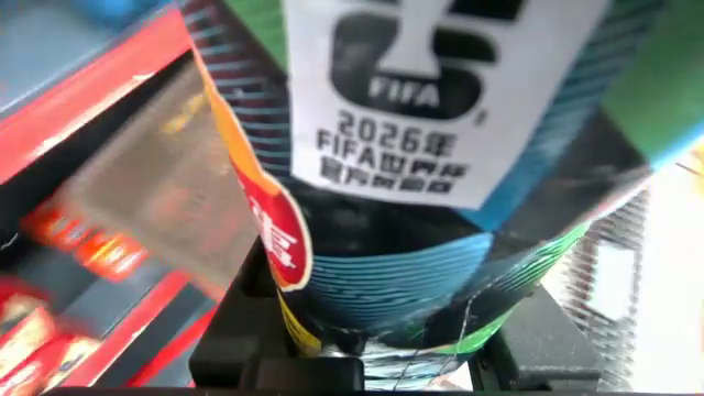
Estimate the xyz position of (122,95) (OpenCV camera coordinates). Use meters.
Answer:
(-0.246, -0.110, 0.384)

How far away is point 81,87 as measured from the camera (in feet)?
1.16

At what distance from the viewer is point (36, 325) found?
524 mm

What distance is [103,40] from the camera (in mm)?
369

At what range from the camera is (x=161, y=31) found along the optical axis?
0.39 metres

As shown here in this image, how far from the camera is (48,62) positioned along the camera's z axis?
1.135 feet

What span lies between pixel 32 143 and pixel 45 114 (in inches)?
1.16

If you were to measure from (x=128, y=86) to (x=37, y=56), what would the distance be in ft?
0.25

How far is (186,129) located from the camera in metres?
0.42

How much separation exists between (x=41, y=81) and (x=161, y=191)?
0.15m

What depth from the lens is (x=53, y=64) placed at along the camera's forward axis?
1.139 ft

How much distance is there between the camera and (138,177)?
0.38m

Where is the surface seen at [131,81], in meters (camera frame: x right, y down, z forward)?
(-0.237, -0.124, 0.385)

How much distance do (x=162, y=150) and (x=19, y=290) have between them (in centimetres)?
42.4

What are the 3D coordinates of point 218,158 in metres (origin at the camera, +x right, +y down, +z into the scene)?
(-0.159, -0.046, 0.431)

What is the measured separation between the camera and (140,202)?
375 millimetres
